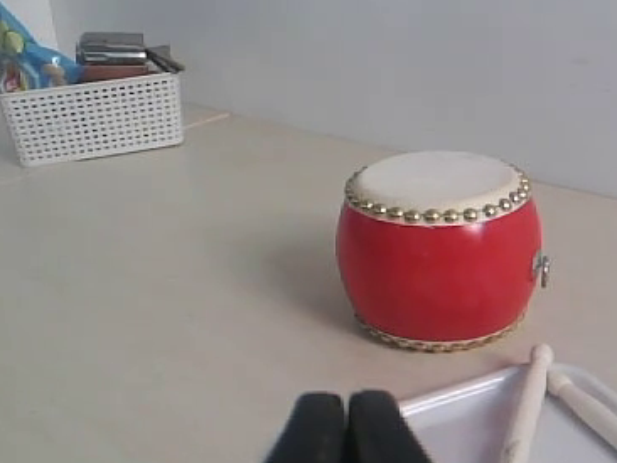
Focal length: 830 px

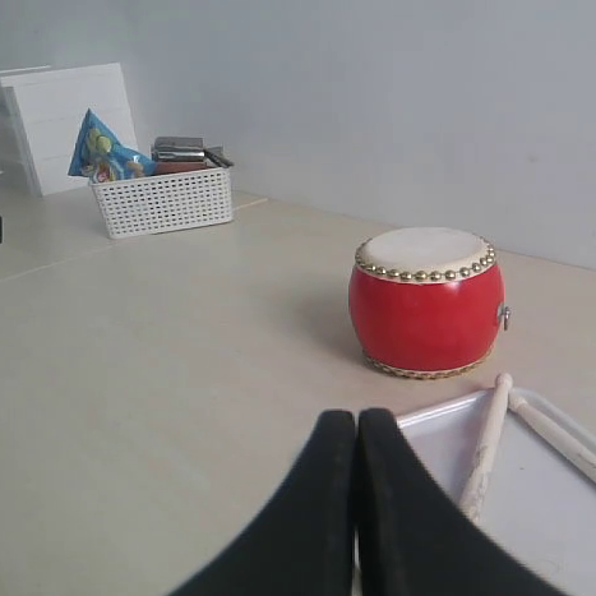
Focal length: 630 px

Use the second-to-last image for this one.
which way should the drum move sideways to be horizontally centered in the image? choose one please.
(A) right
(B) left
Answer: (B)
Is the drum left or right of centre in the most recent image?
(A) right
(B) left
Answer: (A)
